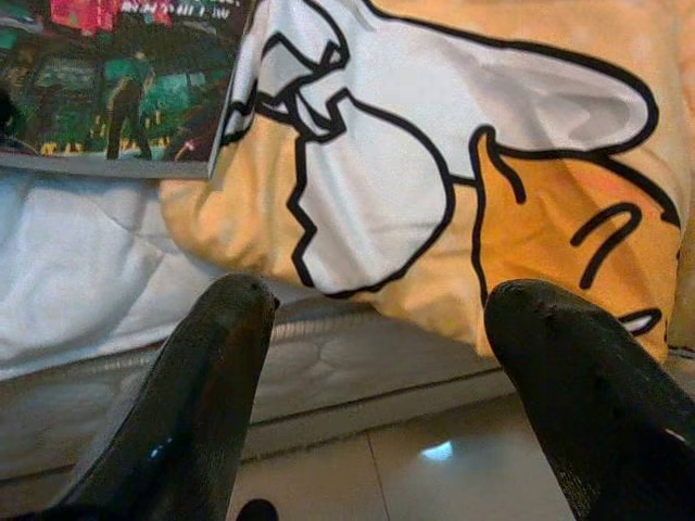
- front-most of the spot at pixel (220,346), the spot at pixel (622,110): The spot at pixel (220,346)
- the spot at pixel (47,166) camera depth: 218mm
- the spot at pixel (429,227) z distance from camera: 241mm
